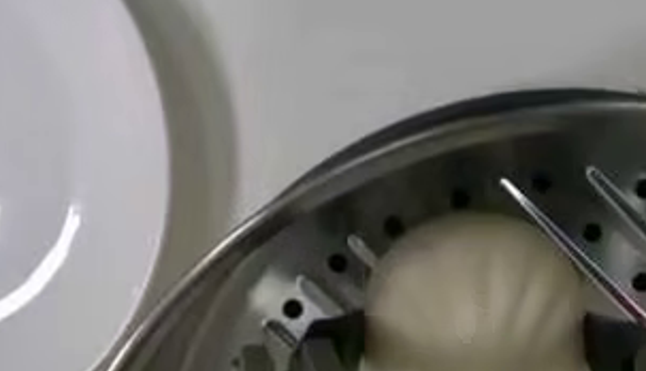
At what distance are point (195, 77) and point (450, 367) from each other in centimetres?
23.3

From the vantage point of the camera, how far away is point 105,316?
1.311 feet

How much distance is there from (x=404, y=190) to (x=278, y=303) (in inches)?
2.33

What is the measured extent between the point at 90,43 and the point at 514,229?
0.833 feet

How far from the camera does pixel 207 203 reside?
1.322 ft

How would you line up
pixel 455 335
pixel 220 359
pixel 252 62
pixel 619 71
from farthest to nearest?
pixel 252 62 → pixel 619 71 → pixel 220 359 → pixel 455 335

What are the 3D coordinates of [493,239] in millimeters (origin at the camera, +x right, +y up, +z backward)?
(57, -18, -230)

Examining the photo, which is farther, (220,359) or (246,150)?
(246,150)

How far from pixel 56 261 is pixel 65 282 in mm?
13

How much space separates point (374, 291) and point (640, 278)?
0.09 metres

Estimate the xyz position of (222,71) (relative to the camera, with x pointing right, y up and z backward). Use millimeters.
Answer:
(-52, 62, -390)

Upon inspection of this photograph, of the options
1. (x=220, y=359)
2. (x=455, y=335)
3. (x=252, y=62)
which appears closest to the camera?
(x=455, y=335)

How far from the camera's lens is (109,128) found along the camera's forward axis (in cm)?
39.1

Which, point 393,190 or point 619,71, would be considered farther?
point 619,71

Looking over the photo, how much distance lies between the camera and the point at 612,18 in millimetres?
350

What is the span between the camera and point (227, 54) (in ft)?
1.27

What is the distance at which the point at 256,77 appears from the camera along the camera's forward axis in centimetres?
38.7

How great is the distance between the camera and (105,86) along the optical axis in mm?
387

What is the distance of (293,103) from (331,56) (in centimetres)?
3.3

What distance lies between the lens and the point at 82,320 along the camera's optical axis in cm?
40.7

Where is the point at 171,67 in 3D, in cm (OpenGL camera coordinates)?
(-8.0, 6.4, -39.4)

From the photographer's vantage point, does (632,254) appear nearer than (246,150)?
Yes

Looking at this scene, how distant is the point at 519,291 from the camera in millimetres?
223
